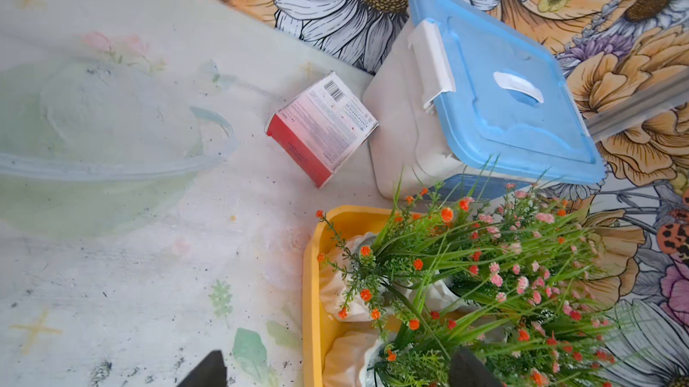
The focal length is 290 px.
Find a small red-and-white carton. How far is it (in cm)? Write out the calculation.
Pixel: (323, 124)
Edges: (295, 97), (349, 154)
Apparent size = sqrt((349 - 295)^2 + (154 - 97)^2) = 79 px
Actual size ≈ 10.0 cm
Distance from the camera = focal length * actual size / apparent size = 290 * 10.0 / 79 = 36.7 cm
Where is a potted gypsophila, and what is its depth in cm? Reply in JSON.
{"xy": [510, 256], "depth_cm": 28.3}
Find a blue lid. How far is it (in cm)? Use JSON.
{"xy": [524, 124], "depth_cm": 37.0}
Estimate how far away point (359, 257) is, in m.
0.272
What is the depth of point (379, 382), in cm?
27.3
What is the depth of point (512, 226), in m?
0.308
